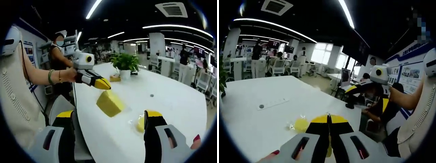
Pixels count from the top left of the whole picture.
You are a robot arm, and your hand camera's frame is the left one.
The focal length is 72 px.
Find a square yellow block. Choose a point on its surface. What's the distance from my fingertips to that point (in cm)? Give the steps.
Where the fingertips would meet: at (115, 109), depth ≈ 12.8 cm
Square yellow block: at (109, 103), depth ≈ 22.5 cm
Ahead = object depth − fingertip depth = 22.5 − 12.8 = 9.7 cm
Right of the fingertips ≈ -1.0 cm
Down from the fingertips ≈ 1.8 cm
Straight-line distance = √(ahead² + right² + down²) = √(9.7² + (-1.0)² + 1.8²) = 9.9 cm
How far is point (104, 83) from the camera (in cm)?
22.1
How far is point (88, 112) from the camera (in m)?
0.466
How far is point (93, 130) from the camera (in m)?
0.331
